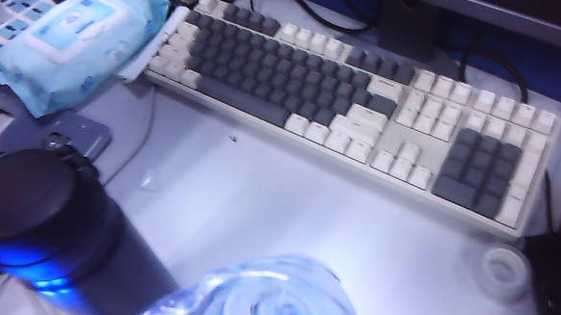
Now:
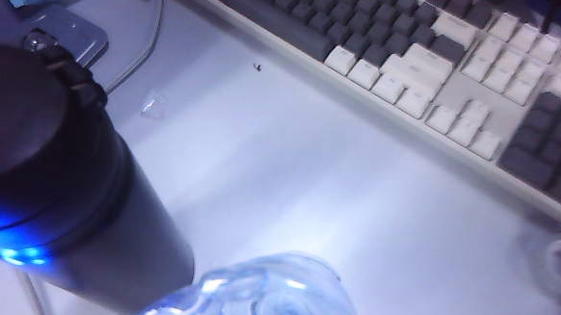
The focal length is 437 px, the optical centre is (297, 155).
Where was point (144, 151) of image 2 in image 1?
[143, 219]
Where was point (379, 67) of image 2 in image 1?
[328, 126]
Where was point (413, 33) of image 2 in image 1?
[352, 95]
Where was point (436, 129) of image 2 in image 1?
[379, 169]
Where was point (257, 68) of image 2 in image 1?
[234, 140]
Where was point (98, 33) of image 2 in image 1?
[103, 129]
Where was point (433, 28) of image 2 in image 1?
[368, 90]
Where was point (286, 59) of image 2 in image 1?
[256, 129]
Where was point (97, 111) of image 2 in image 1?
[93, 182]
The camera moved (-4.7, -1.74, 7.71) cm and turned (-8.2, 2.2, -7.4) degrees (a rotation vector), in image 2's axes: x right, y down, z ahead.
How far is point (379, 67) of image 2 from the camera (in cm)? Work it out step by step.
In image 1: (328, 126)
Lens distortion: small
Corrected for the turn = (328, 126) rotated by (8.2, -2.2, 7.4) degrees = (319, 66)
Shift in x = 319 − 379 = -60 px
Pixels from centre = 319 − 297 = 22 px
Depth = (focal length × move right − pixels from centre × move ahead) / shift = (437 × (-4.7) − 22 × 7.71) / (-60) = (-2053.9 − 169.62) / (-60) = -2223.52 / (-60) = 37.1 cm
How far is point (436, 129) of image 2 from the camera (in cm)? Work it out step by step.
In image 1: (379, 169)
Lens distortion: small
Corrected for the turn = (379, 169) rotated by (8.2, -2.2, 7.4) degrees = (364, 116)
Shift in x = 364 − 436 = -72 px
Pixels from centre = 364 − 297 = 67 px
Depth = (focal length × move right − pixels from centre × move ahead) / shift = (437 × (-4.7) − 67 × 7.71) / (-72) = (-2053.9 − 516.57) / (-72) = -2570.47 / (-72) = 35.7 cm
